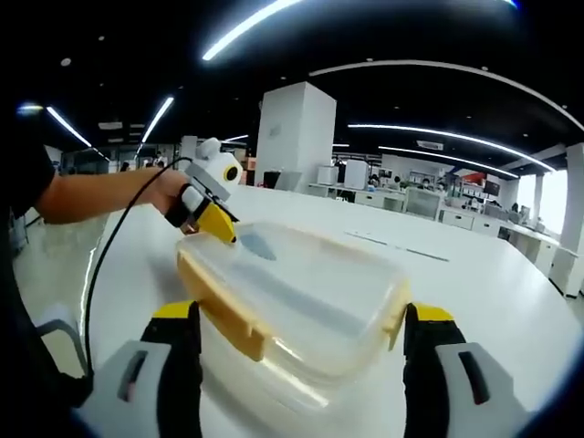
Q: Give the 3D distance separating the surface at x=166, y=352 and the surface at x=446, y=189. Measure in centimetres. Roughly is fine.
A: 586 centimetres
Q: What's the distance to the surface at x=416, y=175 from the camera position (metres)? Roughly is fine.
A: 4.87 metres
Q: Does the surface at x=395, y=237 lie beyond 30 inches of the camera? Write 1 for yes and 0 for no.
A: 0
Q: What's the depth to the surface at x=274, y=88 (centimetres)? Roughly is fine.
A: 317 centimetres
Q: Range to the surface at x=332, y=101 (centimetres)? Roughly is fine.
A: 336 centimetres
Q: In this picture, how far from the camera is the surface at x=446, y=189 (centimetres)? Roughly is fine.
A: 417 centimetres
